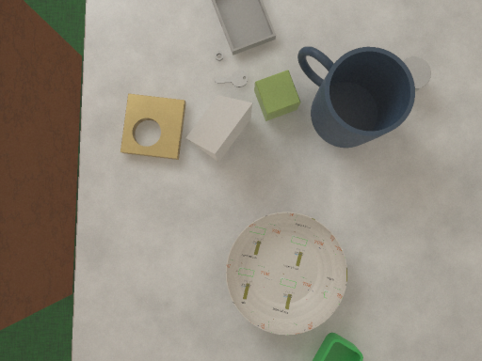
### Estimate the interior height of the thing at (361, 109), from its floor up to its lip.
10.3cm

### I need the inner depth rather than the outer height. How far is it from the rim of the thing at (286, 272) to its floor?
3.1cm

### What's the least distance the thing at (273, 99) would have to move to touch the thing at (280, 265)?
11.4cm

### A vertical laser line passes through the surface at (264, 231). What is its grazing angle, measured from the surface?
53°

